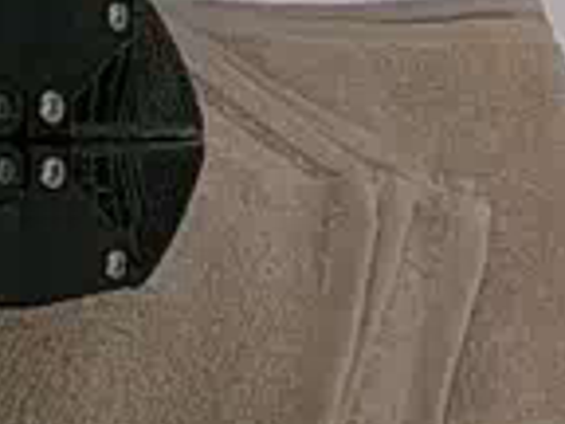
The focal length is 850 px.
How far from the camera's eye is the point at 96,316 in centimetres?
26.5

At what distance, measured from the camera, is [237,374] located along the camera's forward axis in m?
0.274

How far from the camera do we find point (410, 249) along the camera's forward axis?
0.307 meters

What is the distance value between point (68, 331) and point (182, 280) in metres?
0.034

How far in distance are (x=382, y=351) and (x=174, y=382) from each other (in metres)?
0.069

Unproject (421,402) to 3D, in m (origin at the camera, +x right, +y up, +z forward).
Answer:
(0.048, -0.065, 0.293)

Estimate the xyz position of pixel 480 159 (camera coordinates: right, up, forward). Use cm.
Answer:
(7.8, 2.0, 33.0)

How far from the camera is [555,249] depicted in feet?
1.092

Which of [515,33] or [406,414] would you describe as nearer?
[406,414]

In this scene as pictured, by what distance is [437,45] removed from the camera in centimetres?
33.1

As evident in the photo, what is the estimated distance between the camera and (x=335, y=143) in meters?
0.305

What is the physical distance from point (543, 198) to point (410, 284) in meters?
0.074

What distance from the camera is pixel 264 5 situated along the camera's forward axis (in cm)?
31.6

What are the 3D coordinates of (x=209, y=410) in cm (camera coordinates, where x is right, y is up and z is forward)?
(-1.9, -5.8, 26.8)

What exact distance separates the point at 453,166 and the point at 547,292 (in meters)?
0.063

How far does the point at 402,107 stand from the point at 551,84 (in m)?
0.072

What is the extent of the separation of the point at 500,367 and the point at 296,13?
0.151 metres

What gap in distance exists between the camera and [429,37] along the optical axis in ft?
1.082

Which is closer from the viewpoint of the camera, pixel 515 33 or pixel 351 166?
pixel 351 166

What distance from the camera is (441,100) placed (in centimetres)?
32.8
